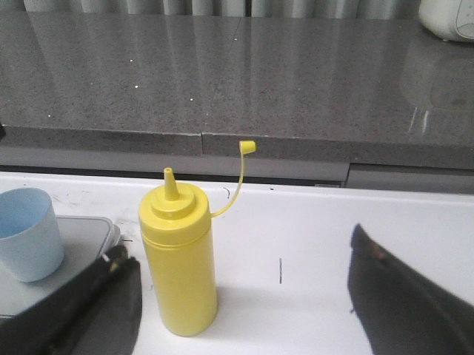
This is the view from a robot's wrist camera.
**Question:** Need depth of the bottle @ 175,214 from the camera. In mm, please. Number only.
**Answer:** 293

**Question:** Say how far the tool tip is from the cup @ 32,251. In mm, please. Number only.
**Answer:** 319

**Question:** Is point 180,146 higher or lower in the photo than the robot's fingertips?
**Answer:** higher

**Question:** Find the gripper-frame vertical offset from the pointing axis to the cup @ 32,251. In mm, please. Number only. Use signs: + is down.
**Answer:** 131

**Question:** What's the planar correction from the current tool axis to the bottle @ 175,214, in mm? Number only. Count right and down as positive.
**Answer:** (-52, 66)

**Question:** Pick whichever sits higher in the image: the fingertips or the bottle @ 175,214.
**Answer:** the bottle @ 175,214

